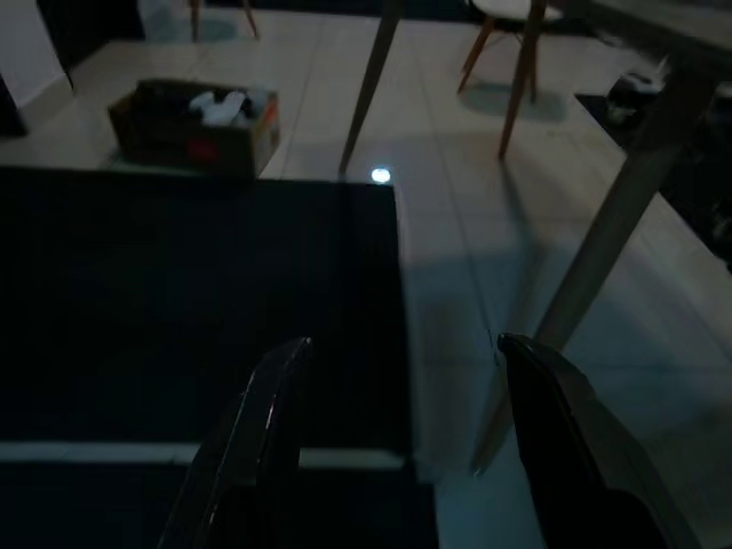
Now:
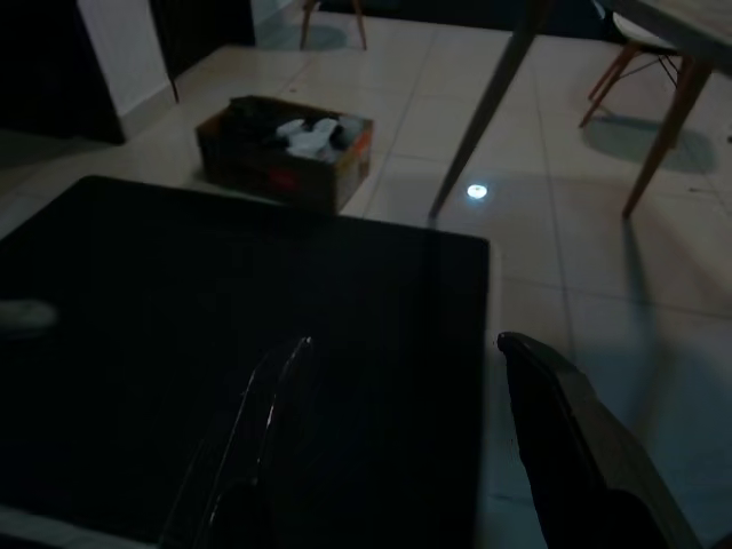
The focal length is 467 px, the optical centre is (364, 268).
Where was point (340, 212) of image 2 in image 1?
[259, 176]
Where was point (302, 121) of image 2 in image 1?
[213, 94]
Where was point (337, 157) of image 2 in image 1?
[251, 124]
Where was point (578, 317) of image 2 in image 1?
[471, 235]
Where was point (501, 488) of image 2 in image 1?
[426, 361]
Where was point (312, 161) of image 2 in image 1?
[228, 129]
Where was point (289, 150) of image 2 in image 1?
[205, 120]
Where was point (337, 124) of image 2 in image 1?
[246, 97]
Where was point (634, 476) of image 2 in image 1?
on the gripper
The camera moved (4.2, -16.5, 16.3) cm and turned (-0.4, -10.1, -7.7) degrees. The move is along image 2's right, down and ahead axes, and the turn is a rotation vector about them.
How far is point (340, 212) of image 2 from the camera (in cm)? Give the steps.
In image 1: (259, 176)
Lens distortion: small
Corrected for the turn = (259, 176) rotated by (0.4, 10.1, 7.7) degrees = (356, 167)
Disparity in y = 167 − 212 = -45 px
Pixels from centre = 167 − 268 = -101 px
Depth = (focal length × move down − pixels from centre × move ahead) / disparity = (467 × (-16.5) − (-101) × 16.3) / (-45) = (-7705.5 − (-1646.3)) / (-45) = -6059.2 / (-45) = 134.6 cm
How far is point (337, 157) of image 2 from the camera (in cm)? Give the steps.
In image 1: (251, 124)
Lens distortion: small
Corrected for the turn = (251, 124) rotated by (0.4, 10.1, 7.7) degrees = (355, 116)
Disparity in y = 116 − 157 = -41 px
Pixels from centre = 116 − 268 = -152 px
Depth = (focal length × move down − pixels from centre × move ahead) / disparity = (467 × (-16.5) − (-152) × 16.3) / (-41) = (-7705.5 − (-2477.6)) / (-41) = -5227.9 / (-41) = 127.5 cm
